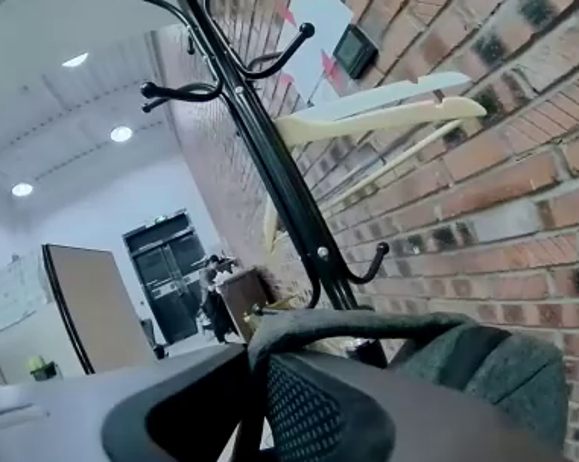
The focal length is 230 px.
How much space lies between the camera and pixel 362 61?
0.408 meters

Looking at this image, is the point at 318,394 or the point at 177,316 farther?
the point at 177,316

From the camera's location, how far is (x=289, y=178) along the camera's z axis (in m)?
0.290

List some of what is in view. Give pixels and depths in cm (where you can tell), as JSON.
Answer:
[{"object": "bag", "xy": [496, 367]}, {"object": "strap", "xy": [324, 327]}, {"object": "rack", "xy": [260, 137], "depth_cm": 29.0}]

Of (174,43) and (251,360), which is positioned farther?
(174,43)

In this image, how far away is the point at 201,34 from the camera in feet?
0.959

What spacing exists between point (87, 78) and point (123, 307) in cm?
468.0

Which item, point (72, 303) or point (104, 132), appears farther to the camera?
point (104, 132)

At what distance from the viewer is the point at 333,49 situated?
45.6 cm

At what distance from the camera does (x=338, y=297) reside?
270mm

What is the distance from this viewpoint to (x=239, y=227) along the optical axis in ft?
7.890

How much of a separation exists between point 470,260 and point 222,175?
2082 millimetres

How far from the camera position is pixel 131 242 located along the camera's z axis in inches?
192.37

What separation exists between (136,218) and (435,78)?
6.148 metres

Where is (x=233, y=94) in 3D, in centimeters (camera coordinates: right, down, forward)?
(-7.4, -19.0, 28.5)

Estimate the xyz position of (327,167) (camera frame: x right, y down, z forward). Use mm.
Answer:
(119, -195, 700)

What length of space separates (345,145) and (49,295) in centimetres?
187.2

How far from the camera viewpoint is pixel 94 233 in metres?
4.532
